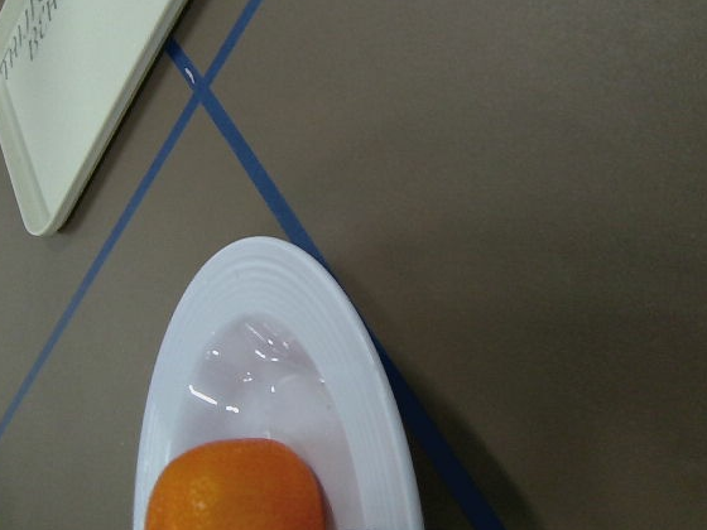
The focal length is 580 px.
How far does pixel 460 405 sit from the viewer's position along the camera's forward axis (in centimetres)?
21.5

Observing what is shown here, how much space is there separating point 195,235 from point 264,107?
0.08m

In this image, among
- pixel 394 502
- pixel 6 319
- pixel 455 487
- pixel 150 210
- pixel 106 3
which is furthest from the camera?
pixel 6 319

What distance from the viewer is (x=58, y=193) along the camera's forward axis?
44.2cm

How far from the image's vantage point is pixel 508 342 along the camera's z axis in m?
0.21

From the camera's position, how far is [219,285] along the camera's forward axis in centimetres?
24.8

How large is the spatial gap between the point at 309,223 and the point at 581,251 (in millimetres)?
125

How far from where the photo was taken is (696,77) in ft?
0.58

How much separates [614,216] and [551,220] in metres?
0.02

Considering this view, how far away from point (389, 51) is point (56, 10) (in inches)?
14.77

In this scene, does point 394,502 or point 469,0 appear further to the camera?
point 469,0

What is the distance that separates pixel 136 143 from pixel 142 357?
5.52 inches

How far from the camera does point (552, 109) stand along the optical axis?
0.20 meters

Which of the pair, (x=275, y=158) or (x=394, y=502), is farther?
(x=275, y=158)

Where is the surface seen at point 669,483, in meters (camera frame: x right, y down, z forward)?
(0.092, 0.063, 0.171)

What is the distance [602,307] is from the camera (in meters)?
0.19

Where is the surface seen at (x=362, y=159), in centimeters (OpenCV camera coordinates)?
(0.4, -4.7, 25.7)

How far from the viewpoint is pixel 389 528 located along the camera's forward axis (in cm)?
15.7

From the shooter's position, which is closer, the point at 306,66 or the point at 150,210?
the point at 306,66

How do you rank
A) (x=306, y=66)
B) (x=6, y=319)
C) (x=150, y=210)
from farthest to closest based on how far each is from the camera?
(x=6, y=319) → (x=150, y=210) → (x=306, y=66)

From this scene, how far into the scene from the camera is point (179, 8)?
0.35 meters

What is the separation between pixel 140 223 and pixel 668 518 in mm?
315

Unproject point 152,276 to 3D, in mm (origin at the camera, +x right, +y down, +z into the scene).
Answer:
(-122, 7, 353)
